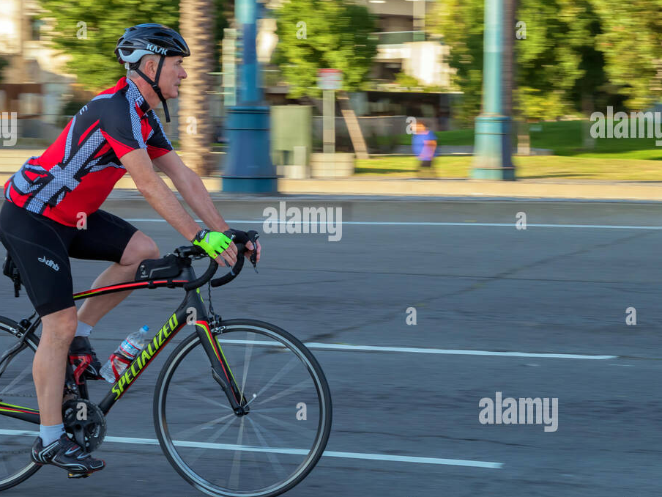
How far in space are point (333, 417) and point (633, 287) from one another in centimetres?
526

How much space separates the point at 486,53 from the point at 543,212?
569 cm

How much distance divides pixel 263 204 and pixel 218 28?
30.7 m

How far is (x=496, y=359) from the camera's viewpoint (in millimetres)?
7976

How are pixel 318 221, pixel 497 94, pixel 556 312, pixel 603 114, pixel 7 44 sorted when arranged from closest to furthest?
pixel 556 312
pixel 318 221
pixel 497 94
pixel 603 114
pixel 7 44

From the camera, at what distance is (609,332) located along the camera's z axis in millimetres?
8983

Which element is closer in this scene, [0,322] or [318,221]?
[0,322]

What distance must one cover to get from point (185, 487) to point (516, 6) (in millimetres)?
23274

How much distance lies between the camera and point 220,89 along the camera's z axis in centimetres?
3734

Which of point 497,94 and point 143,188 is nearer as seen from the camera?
point 143,188

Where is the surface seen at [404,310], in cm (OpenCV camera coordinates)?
(59, 50, 994)

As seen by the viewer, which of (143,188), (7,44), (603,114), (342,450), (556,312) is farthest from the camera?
(7,44)

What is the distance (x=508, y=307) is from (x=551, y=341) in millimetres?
1396

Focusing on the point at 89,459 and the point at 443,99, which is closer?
the point at 89,459

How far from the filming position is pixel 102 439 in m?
5.12

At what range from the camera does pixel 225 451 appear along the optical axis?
16.8 ft

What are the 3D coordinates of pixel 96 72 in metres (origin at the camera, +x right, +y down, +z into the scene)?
(-8.50, -6.36, 44.60)

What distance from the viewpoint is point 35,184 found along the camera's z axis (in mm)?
4855

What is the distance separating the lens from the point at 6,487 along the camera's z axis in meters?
5.20

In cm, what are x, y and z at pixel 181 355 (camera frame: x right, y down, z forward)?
(-61, 43, 501)

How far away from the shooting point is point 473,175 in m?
22.7

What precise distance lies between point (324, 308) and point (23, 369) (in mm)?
4950

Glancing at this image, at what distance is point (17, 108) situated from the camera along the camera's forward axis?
6424 centimetres
